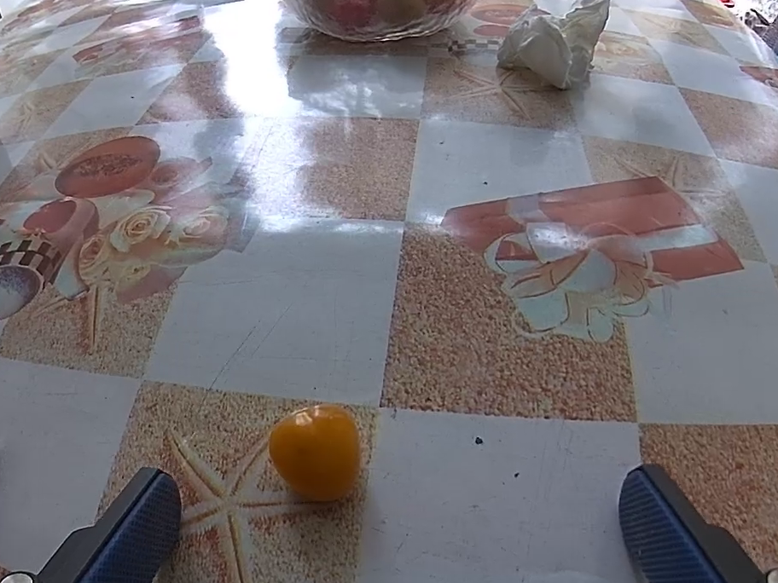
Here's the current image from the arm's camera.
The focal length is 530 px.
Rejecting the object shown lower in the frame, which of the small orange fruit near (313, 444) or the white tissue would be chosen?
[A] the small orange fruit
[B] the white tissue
B
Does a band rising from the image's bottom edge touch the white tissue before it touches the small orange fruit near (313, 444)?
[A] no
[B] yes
A
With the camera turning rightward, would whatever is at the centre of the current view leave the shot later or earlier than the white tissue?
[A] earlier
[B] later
A
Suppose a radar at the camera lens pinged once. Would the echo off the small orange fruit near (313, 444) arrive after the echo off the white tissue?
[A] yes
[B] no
B
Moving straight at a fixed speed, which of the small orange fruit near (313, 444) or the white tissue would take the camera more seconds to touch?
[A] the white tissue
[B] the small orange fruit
A
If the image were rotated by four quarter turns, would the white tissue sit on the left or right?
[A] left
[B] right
B
